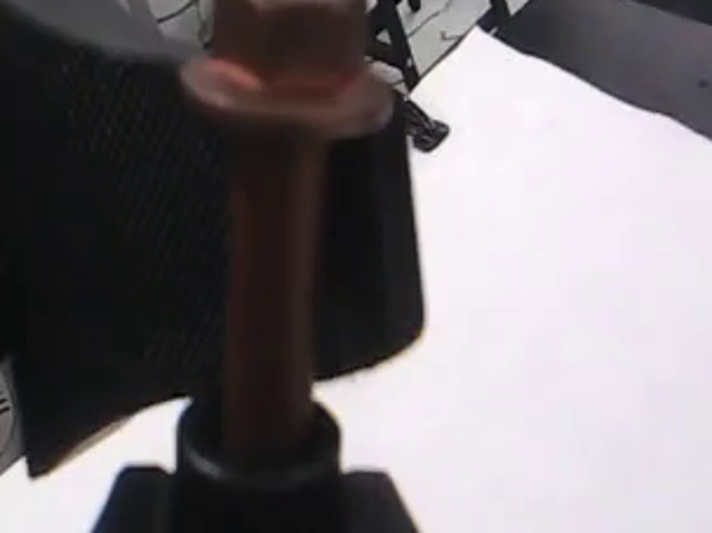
Query: 20 centimeters — is the copper bolt at [266, 228] closer than that to the camera? Return a boolean.
Result: True
Query: 30 centimeters — is the point at [452, 231] closer than that to the camera? Return a boolean.
Result: False
Query: 4 centimeters — is the point at [273, 34] closer than that to the camera? Return a boolean.
Result: False
Query: 4 centimeters — is the black sleeve at [259, 475] closer than that to the camera? Return a boolean.
Result: False
Query: 20 centimeters — is the point at [609, 437] closer than that to the camera? Return a boolean.
Result: False
